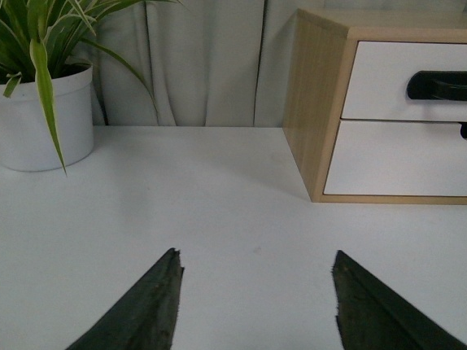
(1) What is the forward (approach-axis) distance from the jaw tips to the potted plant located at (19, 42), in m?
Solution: 0.351 m.
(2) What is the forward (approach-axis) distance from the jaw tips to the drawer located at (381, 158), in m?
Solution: 0.285 m.
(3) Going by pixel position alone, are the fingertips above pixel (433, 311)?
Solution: Yes.
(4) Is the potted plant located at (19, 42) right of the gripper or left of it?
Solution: Left.
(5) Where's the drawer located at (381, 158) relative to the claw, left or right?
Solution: Right.
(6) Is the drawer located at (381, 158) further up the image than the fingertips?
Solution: Yes.
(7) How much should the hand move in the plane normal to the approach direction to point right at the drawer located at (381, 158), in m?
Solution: 0.184 m to the right; 0.085 m down.
